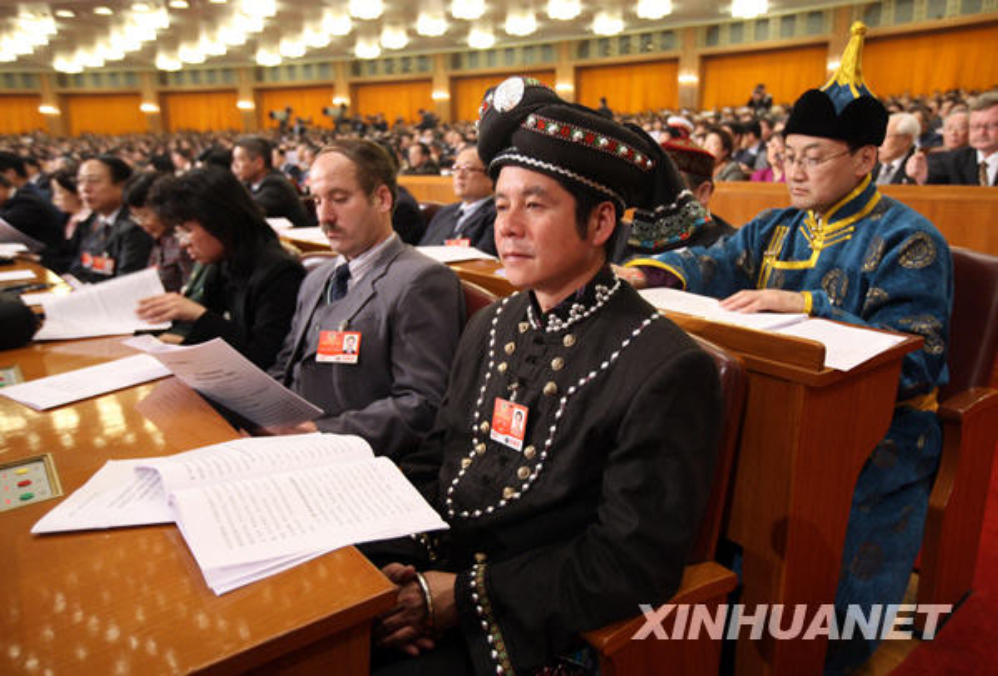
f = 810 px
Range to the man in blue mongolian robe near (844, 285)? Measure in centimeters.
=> The man in blue mongolian robe near (844, 285) sits about 184.6 centimeters away.
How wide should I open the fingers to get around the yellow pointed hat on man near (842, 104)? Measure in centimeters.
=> Looks like 26.5 centimeters.
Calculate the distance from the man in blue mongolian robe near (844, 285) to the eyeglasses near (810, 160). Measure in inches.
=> Looks like 11.8 inches.
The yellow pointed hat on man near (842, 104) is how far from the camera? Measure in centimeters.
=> The depth is 183.5 centimeters.
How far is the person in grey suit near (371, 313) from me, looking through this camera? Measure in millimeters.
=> Looks like 1776 millimeters.
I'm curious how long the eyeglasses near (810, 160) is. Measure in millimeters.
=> I'd guess 156 millimeters.
